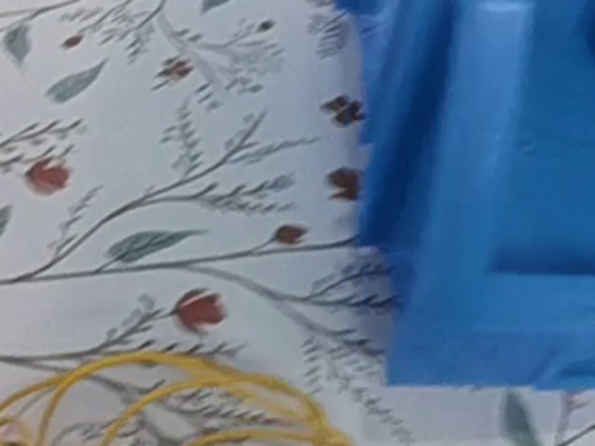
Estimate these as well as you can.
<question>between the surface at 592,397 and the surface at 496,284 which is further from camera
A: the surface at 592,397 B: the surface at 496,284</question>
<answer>A</answer>
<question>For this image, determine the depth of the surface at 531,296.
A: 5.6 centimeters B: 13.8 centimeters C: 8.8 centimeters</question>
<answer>B</answer>
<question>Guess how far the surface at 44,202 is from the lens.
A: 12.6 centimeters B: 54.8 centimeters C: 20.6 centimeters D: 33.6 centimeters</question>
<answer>C</answer>
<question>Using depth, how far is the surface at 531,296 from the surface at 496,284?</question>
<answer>0.9 centimeters</answer>
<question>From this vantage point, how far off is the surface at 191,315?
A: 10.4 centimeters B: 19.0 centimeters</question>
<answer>B</answer>
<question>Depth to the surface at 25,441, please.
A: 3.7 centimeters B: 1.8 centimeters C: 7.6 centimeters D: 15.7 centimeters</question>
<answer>D</answer>
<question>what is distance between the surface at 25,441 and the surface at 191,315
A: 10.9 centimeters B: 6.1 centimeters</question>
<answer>B</answer>
